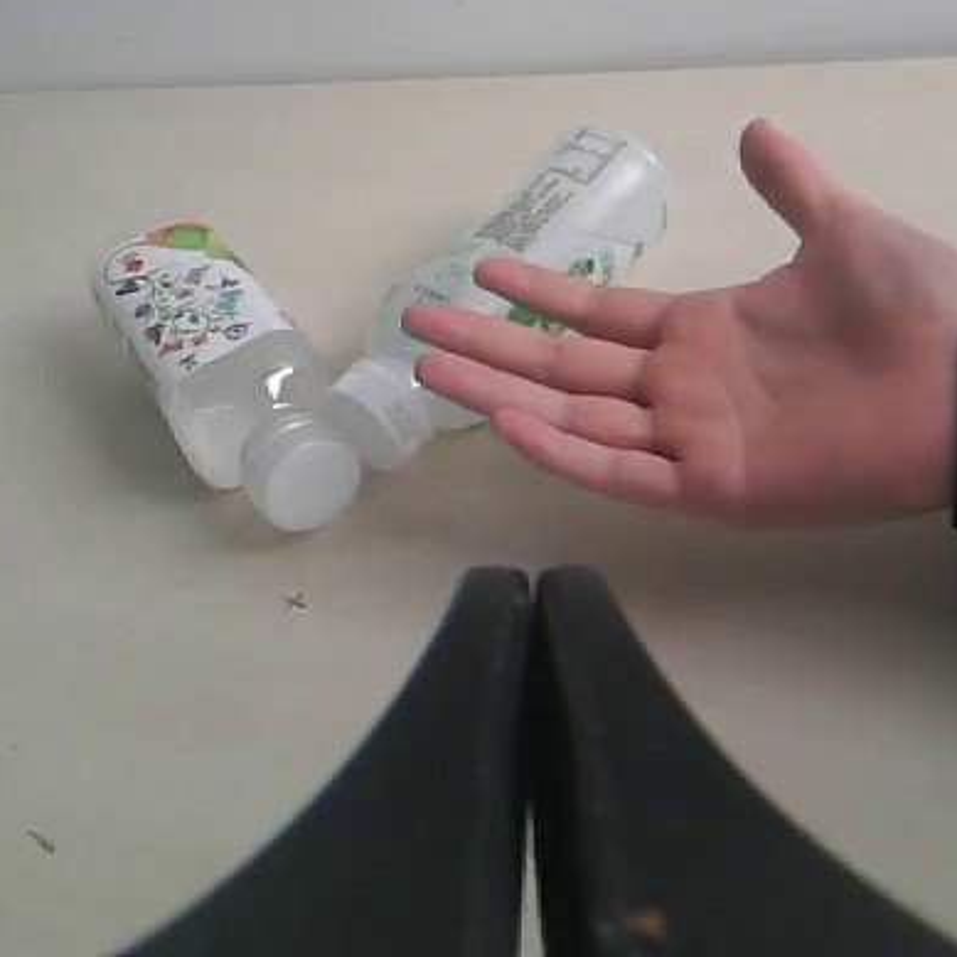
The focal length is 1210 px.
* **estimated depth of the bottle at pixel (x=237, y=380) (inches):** 18.2
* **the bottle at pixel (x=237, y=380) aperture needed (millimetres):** 61
